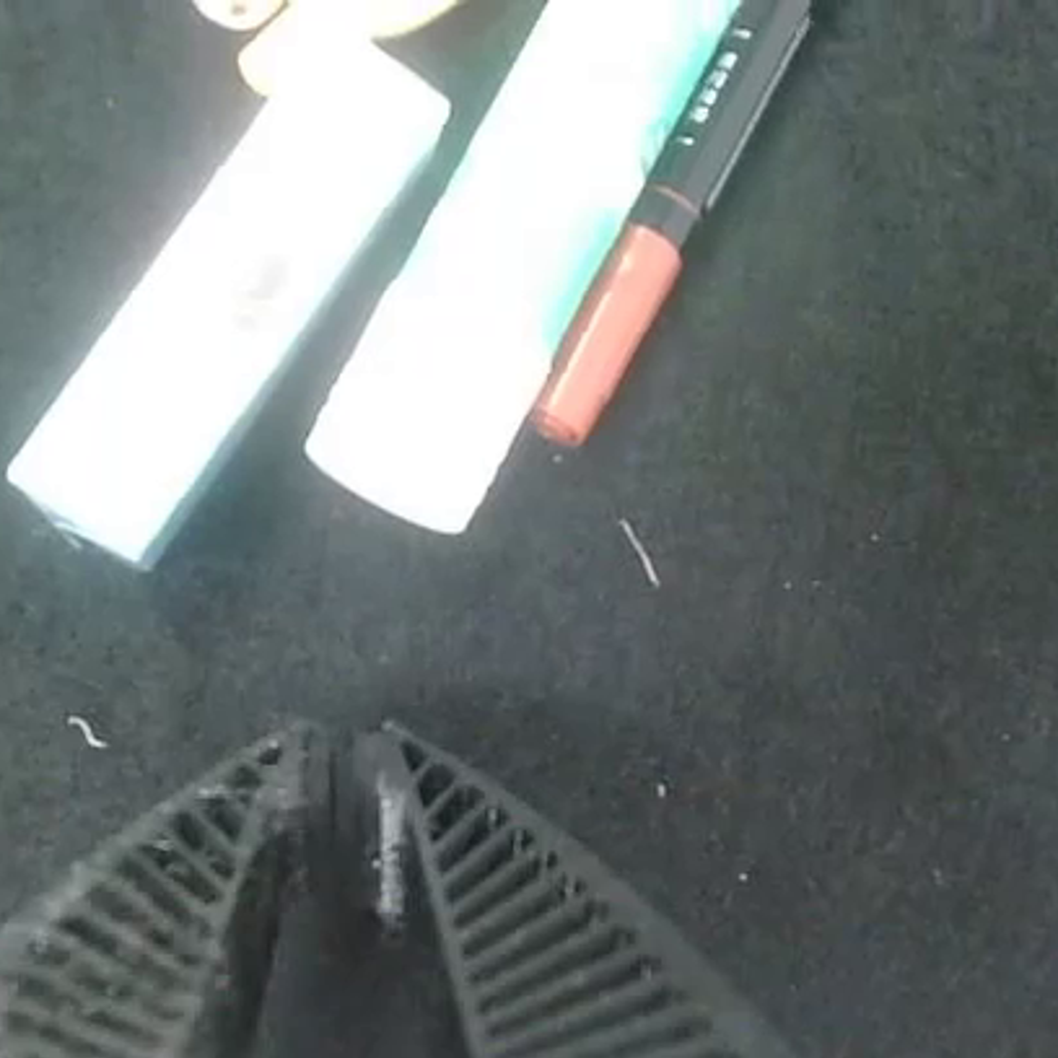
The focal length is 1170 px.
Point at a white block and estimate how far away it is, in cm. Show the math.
Position in the image: (229, 299)
Edges: (69, 531), (395, 59)
Size in pixels = √((395 - 69)² + (531 - 59)²) = 574 px
True size ≈ 6.3 cm
Distance from the camera = focal length · true size / size in pixels = 1170 · 6.3 / 574 = 12.8 cm
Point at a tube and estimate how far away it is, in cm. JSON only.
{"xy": [491, 258], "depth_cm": 13.1}
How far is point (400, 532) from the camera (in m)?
0.14
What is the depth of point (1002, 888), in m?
0.15
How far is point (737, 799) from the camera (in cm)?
14.9
